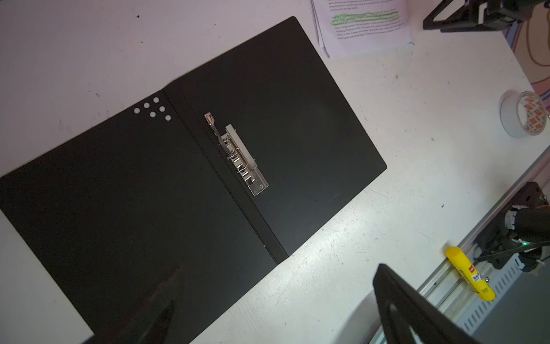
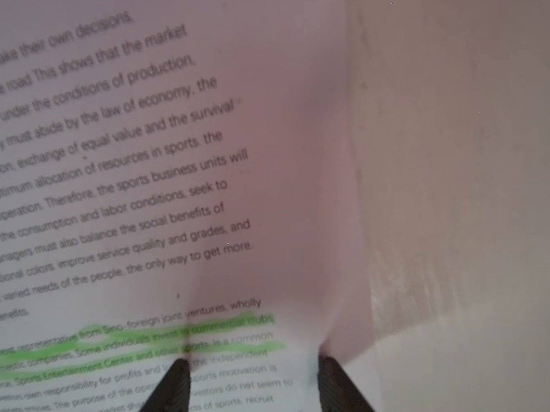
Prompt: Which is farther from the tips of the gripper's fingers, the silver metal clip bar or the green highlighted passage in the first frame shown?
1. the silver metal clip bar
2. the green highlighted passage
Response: 2

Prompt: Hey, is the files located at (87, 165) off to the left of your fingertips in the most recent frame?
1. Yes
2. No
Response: 1

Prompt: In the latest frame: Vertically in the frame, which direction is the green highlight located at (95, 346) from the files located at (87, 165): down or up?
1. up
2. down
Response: 2

